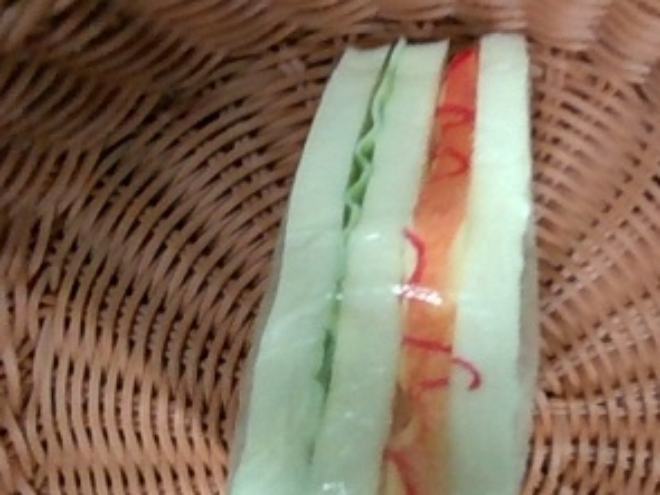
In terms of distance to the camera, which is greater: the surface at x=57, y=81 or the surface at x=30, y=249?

surface at x=30, y=249

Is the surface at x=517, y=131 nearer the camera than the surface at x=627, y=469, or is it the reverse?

surface at x=517, y=131

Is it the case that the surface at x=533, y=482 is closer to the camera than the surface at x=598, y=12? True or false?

false

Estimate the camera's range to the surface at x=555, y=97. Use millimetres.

217

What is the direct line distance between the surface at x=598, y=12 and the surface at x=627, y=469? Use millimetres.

127

